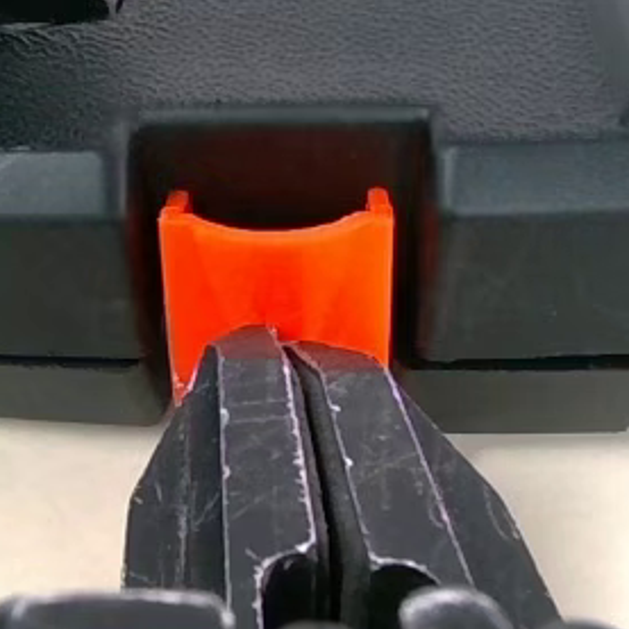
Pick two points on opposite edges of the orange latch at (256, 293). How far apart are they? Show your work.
True size ≈ 2.5 cm
Edges: (167, 295), (392, 292)
Size in the image = √((392 − 167)² + (295 − 292)²) = 225 px
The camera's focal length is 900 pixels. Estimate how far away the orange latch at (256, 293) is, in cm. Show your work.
Depth = focal length × true size ÷ size in the image = 900 × 2.5 ÷ 225 = 10.0 cm
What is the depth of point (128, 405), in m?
0.140
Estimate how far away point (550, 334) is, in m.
0.112
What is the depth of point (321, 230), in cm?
9.5
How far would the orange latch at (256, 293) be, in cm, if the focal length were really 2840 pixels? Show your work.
Depth = focal length × true size ÷ size in the image = 2840 × 2.5 ÷ 225 = 31.6 cm
